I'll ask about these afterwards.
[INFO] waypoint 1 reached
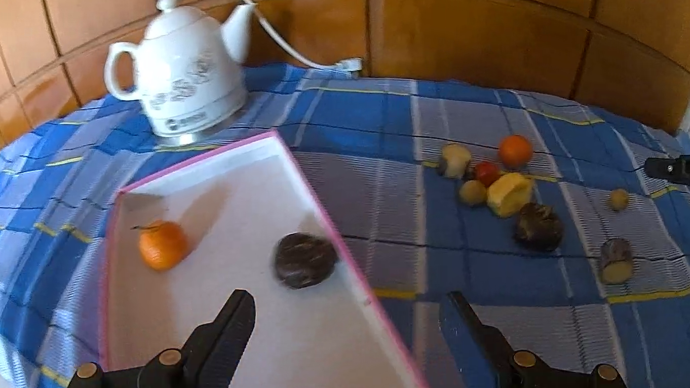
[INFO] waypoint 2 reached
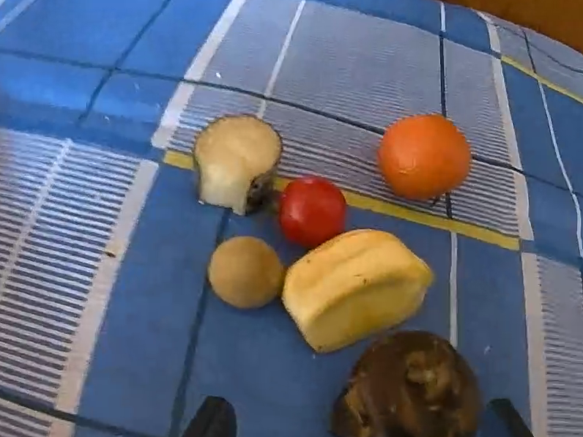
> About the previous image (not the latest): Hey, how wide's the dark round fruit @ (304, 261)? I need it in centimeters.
Approximately 4.2 cm.
